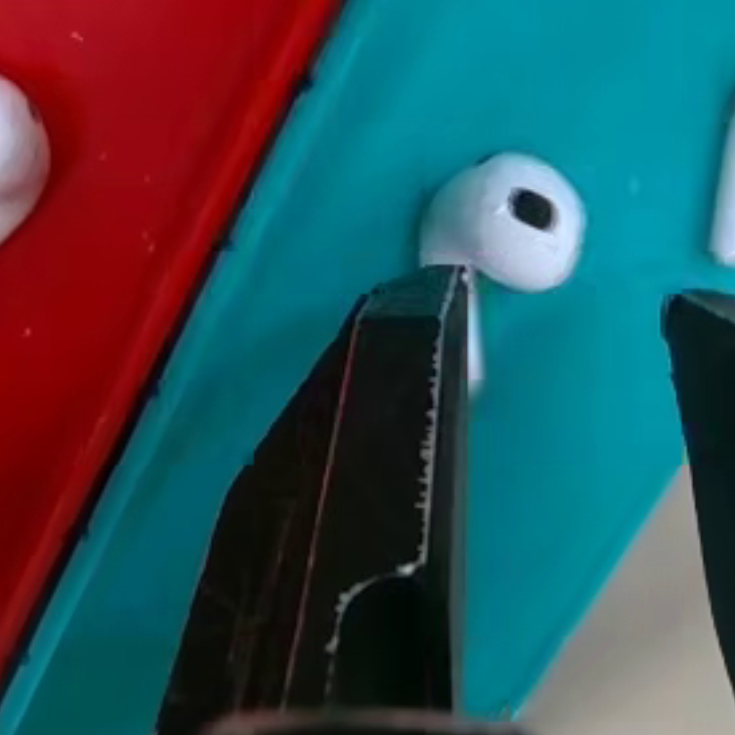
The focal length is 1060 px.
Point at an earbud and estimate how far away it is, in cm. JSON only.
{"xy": [503, 217], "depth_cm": 11.2}
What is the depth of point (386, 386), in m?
0.073
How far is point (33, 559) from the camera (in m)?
0.105
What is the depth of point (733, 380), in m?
0.082
